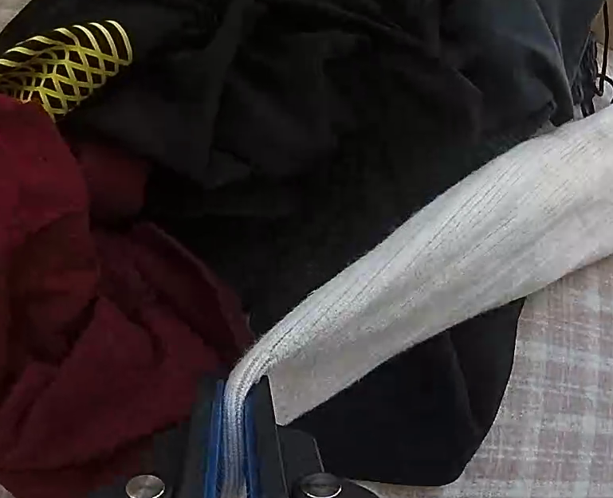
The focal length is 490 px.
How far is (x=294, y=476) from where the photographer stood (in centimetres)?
8.0

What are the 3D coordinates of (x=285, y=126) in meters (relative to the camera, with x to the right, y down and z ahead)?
(-0.009, -0.060, 0.236)

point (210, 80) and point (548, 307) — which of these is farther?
point (548, 307)

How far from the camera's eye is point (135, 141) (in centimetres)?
21.6

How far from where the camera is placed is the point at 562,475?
10.78 inches

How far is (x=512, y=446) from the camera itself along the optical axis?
0.27m

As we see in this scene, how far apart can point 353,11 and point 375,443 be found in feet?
0.76

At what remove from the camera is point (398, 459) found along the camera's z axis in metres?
0.24

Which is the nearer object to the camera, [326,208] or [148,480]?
[148,480]

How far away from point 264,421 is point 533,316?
27.0 centimetres

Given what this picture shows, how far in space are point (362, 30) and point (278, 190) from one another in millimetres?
103

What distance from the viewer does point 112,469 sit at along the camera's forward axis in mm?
178

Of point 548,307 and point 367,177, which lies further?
point 548,307

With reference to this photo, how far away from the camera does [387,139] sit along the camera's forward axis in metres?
0.25

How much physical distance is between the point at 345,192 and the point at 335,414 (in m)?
0.11

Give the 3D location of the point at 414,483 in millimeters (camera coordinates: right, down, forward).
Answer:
(63, 129, 248)

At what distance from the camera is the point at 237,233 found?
0.785 feet
